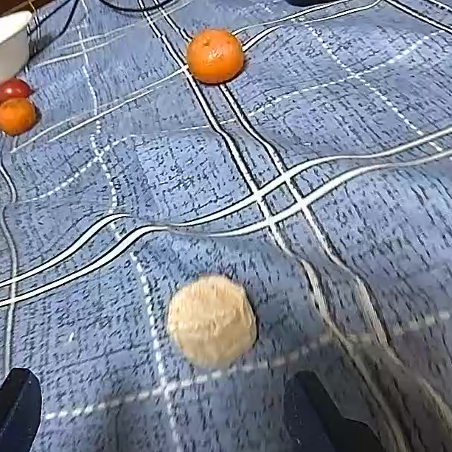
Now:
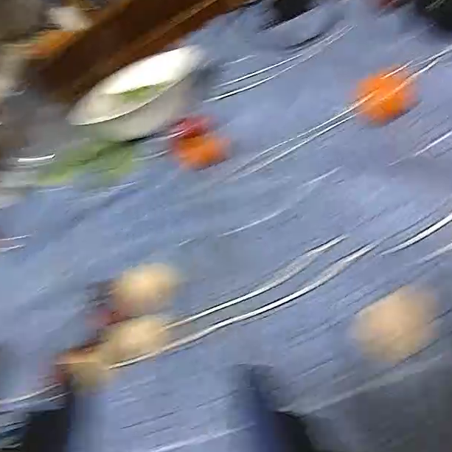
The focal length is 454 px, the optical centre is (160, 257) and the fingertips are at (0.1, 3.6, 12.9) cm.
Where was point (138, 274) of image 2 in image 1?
out of view
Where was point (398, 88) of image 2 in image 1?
[224, 49]
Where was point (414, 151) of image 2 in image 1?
[229, 120]
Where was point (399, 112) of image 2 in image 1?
[223, 78]
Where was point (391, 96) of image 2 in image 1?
[213, 58]
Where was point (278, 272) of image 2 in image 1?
[54, 251]
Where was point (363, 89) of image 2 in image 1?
[184, 50]
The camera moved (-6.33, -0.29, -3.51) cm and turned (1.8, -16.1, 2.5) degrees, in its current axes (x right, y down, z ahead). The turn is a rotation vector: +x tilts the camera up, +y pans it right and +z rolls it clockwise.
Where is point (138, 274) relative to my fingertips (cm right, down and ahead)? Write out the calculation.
In image 1: out of view, so can't triangulate
Depth by eye ≈ 31.9 cm
Right of the camera = (x - centre x) × depth / focal length = (138 - 160) × 31.9 / 454 = -1.5 cm
Down from the camera = (y - centre y) × depth / focal length = (274 - 257) × 31.9 / 454 = 1.2 cm
From the fingertips = (right, down, depth) - fingertips = (-1.5, 1.2, 31.9) - (0.1, 3.6, 12.9) = (-1.6, -2.4, 19.0) cm
Would the fingertips close on that exact spot? no
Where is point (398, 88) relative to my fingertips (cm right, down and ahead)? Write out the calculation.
In image 1: (224, 49)
Lens distortion: too large to triangulate
Depth by eye ≈ 26.9 cm
Right of the camera ≈ 16.6 cm
Down from the camera ≈ -11.8 cm
From the fingertips = (right, down, depth) - fingertips = (16.6, -11.8, 26.9) - (0.1, 3.6, 12.9) = (16.5, -15.4, 14.0) cm
Would the fingertips close on that exact spot? no
